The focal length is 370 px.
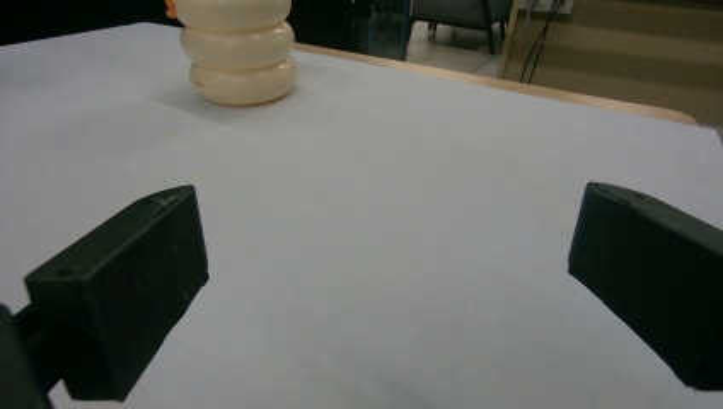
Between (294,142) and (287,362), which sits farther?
(294,142)

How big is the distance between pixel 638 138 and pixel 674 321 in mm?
302

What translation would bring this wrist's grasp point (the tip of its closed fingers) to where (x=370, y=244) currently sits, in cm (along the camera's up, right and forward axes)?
(-1.5, -0.4, 8.7)

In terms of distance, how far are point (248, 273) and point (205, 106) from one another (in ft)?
0.751

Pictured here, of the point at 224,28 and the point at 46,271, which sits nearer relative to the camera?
the point at 46,271

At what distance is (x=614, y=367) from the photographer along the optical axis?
0.142 m

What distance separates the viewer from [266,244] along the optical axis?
0.199 metres

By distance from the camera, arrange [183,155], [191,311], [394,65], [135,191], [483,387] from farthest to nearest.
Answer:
1. [394,65]
2. [183,155]
3. [135,191]
4. [191,311]
5. [483,387]

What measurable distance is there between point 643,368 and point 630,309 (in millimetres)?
94

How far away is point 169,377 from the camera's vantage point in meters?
0.139

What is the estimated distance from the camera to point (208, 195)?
0.768 feet

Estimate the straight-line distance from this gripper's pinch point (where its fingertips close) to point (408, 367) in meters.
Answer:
0.065

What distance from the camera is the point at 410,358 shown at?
0.146 metres

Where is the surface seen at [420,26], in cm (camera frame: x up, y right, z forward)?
(193.4, 64.5, 401.7)

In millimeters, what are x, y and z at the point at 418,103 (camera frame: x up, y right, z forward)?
(99, 56, 362)

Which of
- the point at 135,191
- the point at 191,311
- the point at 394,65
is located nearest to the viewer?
the point at 191,311

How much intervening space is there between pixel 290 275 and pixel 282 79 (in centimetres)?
23.3

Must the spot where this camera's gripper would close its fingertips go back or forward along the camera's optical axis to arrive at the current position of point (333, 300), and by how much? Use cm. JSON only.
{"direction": "forward", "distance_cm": 5.7}

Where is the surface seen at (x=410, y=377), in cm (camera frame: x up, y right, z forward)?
(-6.6, 1.9, 13.9)

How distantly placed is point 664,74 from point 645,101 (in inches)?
3.74

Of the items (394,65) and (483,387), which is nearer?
(483,387)

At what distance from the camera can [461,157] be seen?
0.906ft

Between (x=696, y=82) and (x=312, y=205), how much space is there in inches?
59.61

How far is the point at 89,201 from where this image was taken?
0.745ft

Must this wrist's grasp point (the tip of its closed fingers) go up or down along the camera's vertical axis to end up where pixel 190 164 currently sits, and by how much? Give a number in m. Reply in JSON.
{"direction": "up", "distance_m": 0.035}

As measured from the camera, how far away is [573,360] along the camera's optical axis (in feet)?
0.476

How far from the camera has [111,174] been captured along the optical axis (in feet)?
0.826
